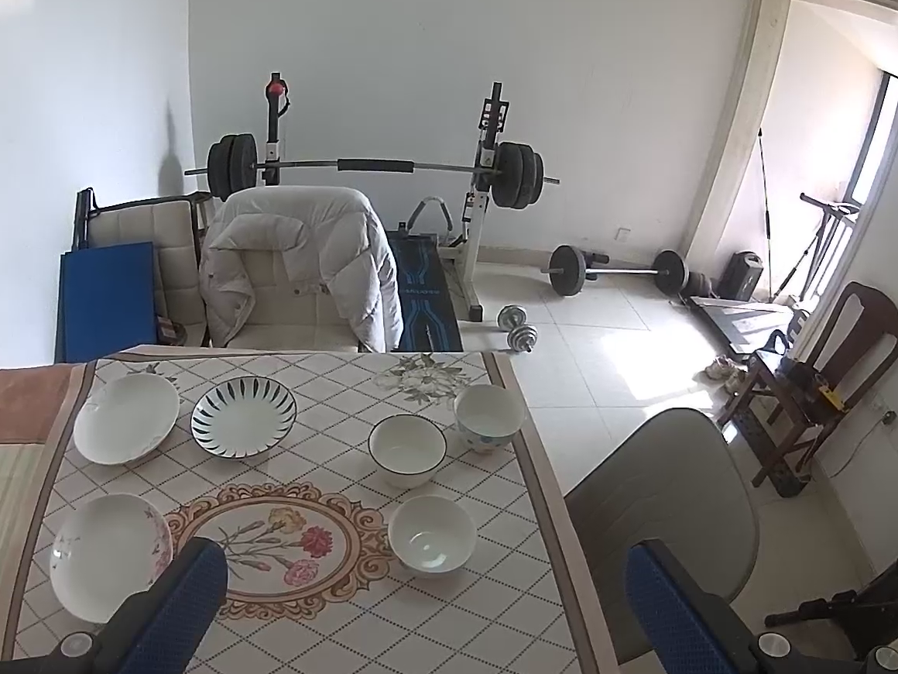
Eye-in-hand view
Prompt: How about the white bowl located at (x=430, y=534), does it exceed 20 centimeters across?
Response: No

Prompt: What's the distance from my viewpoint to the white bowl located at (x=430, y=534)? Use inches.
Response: 24.6

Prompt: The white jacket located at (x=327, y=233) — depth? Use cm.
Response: 123.9

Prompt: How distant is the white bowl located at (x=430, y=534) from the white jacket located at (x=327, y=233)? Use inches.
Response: 36.7

